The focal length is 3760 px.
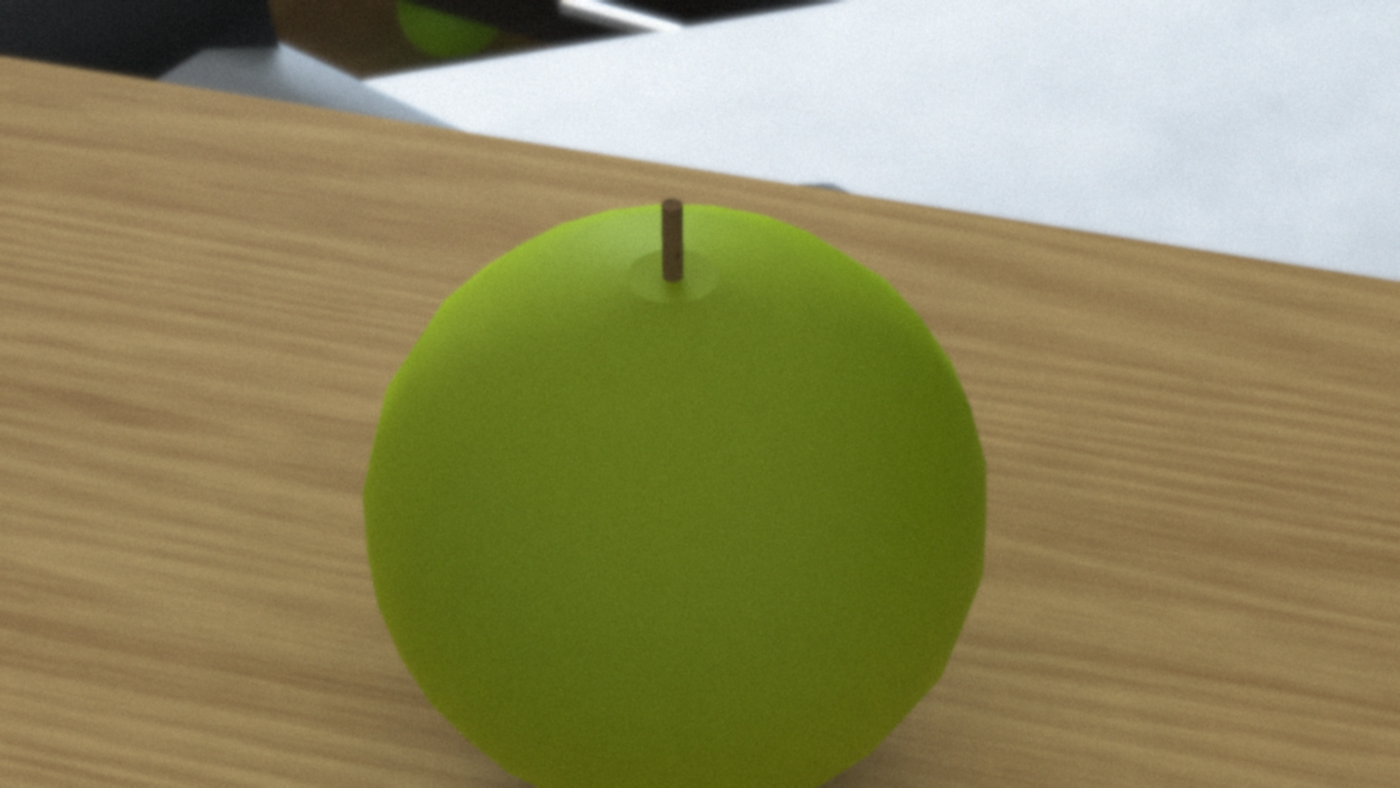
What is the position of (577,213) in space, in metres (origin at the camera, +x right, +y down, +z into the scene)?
(-0.019, -0.028, 0.575)

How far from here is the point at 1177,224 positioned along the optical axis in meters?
1.380

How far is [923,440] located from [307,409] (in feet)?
0.417

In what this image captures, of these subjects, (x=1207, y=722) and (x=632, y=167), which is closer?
(x=1207, y=722)

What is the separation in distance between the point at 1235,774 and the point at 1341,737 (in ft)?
0.052

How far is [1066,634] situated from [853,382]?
0.251 ft

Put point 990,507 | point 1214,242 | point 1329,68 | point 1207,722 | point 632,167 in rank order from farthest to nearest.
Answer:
point 1329,68, point 1214,242, point 632,167, point 990,507, point 1207,722

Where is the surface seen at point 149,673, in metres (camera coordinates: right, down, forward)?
(-0.072, 0.037, 0.492)

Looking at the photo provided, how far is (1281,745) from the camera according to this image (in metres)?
0.480

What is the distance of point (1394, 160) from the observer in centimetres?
141.2

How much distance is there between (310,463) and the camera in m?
0.527

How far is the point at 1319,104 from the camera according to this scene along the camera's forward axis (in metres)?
1.443

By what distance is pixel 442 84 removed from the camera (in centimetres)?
145.8

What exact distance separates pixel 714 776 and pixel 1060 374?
12.3 cm

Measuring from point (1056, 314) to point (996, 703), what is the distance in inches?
3.39

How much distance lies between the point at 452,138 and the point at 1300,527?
0.155m

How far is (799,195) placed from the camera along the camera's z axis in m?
0.579

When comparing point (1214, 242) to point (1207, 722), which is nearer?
point (1207, 722)

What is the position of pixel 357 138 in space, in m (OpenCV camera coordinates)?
(-0.054, -0.040, 0.592)

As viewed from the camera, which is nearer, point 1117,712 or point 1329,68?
point 1117,712

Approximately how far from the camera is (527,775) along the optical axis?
452 mm

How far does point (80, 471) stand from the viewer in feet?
1.725

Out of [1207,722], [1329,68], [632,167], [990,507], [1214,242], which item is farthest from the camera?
[1329,68]
